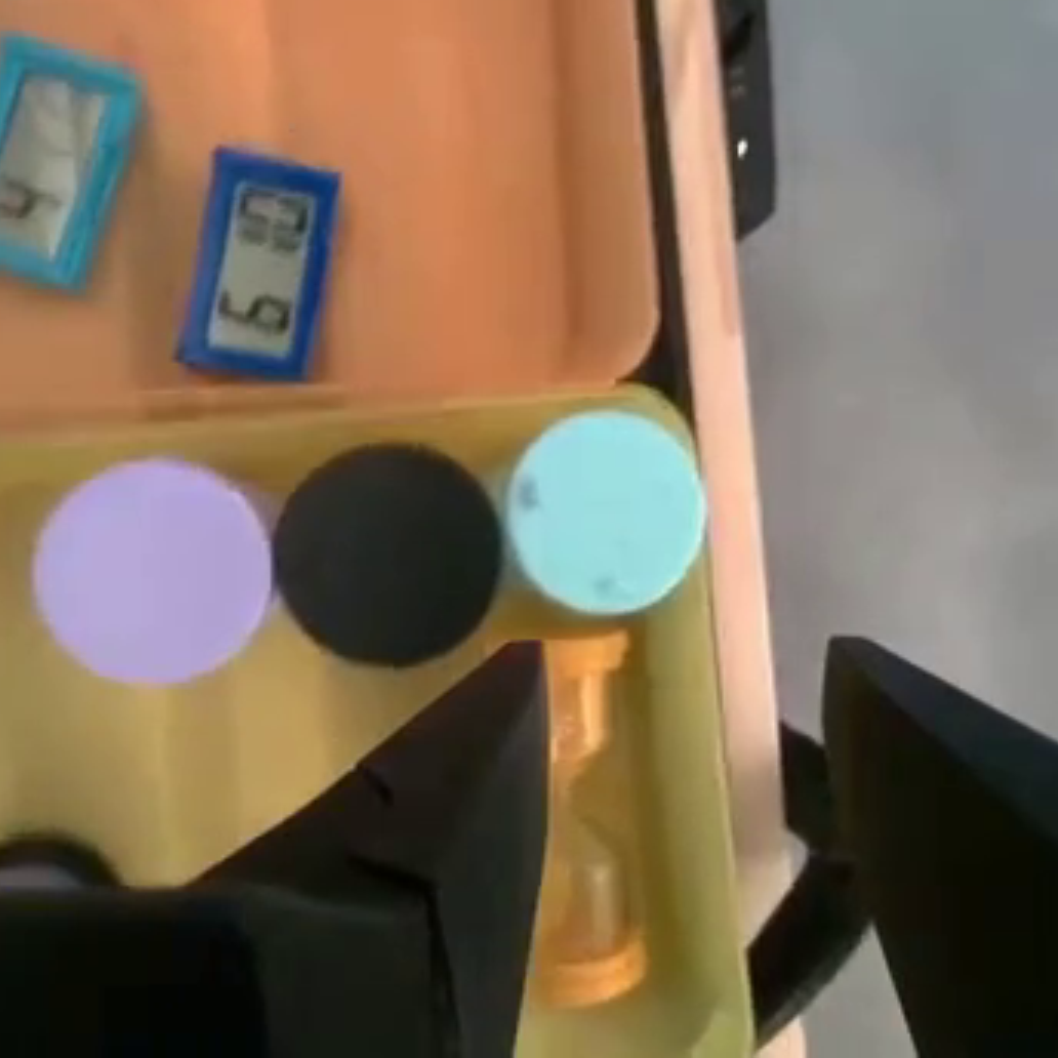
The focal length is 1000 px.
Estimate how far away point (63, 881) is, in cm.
26.5
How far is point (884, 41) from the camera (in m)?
1.29
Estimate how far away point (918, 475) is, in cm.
127.6
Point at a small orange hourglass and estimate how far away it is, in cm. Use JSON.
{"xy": [585, 914], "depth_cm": 27.1}
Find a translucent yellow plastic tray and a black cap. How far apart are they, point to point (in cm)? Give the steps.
Translucent yellow plastic tray: at (164, 770), depth ≈ 28.4 cm
Black cap: at (389, 530), depth ≈ 20.1 cm
Offset in the image plane ≈ 11.0 cm
Depth offset = 28.4 - 20.1 = 8.3 cm
Straight-line distance = √(offset in the image plane² + depth offset²) = √(11.0² + 8.3²) = 13.8 cm
